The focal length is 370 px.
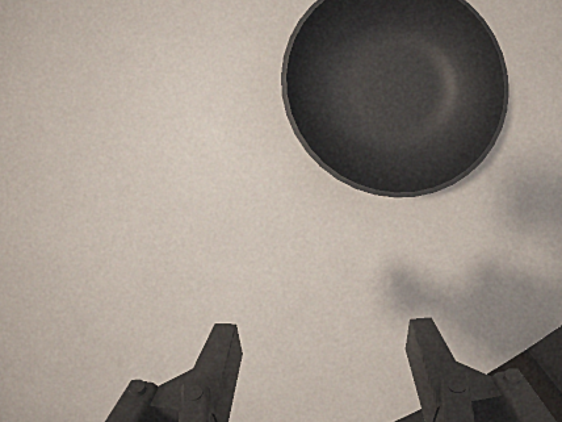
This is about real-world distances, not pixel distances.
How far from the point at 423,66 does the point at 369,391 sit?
0.787ft

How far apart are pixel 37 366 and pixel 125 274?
196mm

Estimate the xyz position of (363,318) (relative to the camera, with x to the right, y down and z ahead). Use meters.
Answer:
(0.057, 0.076, 0.247)

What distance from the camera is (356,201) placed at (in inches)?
9.16

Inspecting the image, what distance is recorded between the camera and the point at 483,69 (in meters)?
0.183

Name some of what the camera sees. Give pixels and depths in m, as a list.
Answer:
- bowl (394, 84): 0.211 m

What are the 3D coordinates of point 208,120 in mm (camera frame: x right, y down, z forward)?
(-50, -61, 239)

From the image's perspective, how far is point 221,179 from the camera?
0.245 meters

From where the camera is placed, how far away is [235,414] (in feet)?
0.926

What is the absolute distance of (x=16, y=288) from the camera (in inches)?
11.93

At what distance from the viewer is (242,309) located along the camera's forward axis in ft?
0.855

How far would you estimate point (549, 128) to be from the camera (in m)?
0.200

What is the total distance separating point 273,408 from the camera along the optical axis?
274 millimetres
